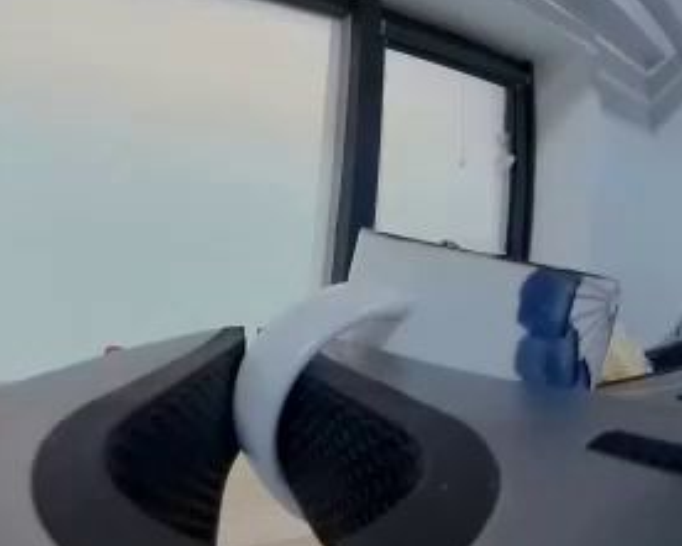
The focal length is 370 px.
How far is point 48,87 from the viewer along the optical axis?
0.64 m

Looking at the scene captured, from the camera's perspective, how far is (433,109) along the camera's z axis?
4.146 ft

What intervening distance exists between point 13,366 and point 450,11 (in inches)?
66.06

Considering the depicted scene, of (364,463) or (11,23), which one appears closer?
(364,463)

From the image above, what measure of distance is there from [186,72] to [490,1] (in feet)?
3.23

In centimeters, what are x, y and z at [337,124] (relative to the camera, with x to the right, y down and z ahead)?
(0.1, -44.4, 108.9)

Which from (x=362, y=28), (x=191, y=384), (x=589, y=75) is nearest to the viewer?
(x=191, y=384)

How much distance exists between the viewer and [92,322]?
84.5 centimetres

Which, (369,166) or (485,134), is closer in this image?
(369,166)

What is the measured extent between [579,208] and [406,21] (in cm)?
97.9

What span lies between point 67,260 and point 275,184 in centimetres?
59.7

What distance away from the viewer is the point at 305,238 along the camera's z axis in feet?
3.72

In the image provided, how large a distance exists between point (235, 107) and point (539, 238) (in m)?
1.32

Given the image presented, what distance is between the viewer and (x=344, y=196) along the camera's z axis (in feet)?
3.62

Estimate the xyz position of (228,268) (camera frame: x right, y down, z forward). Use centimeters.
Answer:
(-30.4, -0.5, 101.6)

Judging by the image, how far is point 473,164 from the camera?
4.683ft

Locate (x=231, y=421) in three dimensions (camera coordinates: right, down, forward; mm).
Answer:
(-29, 43, 106)

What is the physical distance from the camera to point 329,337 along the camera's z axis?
0.10 metres

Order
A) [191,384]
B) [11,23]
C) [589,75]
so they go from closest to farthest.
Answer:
[191,384], [11,23], [589,75]

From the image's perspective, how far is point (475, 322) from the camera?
0.10 m

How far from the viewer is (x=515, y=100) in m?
1.49

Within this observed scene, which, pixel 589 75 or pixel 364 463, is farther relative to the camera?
pixel 589 75

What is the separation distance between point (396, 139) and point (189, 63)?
709 millimetres
